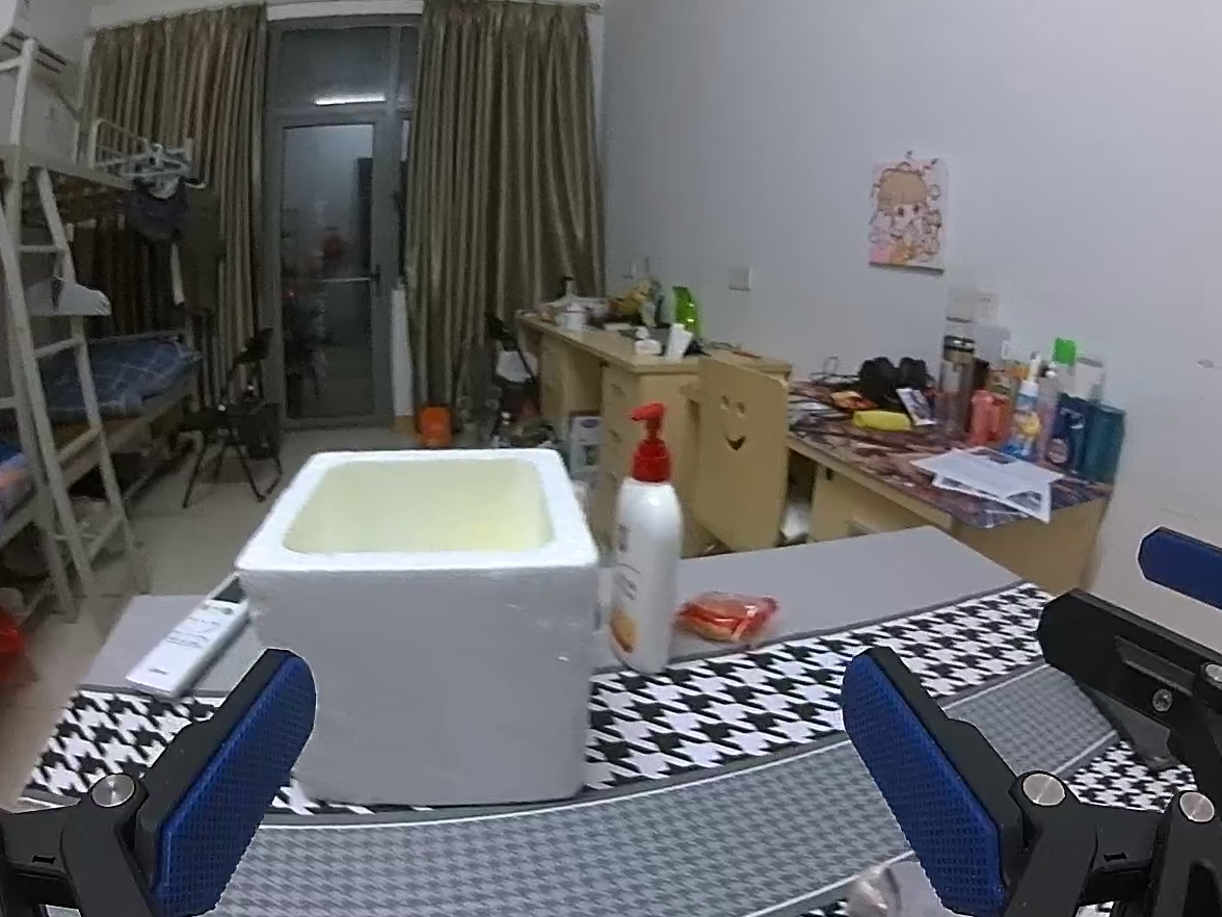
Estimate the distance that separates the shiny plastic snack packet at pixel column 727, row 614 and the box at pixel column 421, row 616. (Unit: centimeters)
30.2 cm
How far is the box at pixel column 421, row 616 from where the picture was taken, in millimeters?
285 mm
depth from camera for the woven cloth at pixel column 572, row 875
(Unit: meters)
0.286 m
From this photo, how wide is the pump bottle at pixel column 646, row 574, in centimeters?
4.8 cm
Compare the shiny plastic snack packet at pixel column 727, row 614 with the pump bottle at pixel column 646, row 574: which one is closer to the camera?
the pump bottle
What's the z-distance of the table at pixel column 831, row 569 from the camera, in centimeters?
63.3 cm
